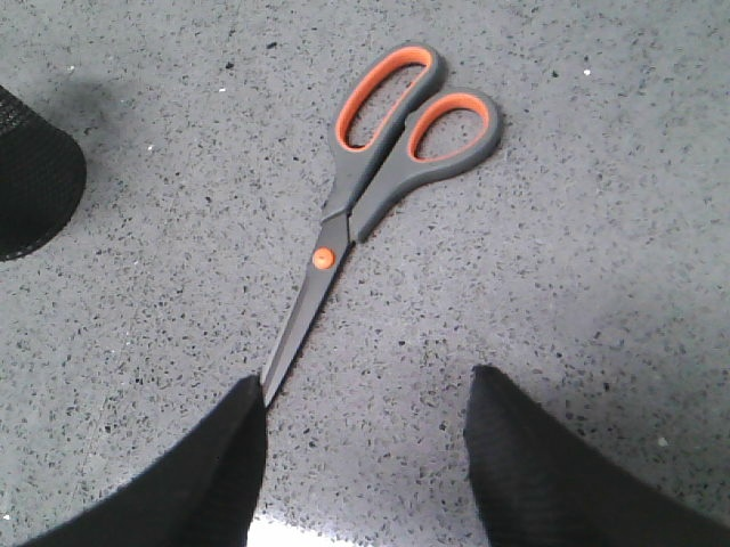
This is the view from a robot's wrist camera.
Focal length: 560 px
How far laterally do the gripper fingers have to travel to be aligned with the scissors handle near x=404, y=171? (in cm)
Right 1.8 cm

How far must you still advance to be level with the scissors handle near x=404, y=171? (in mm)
About 164 mm

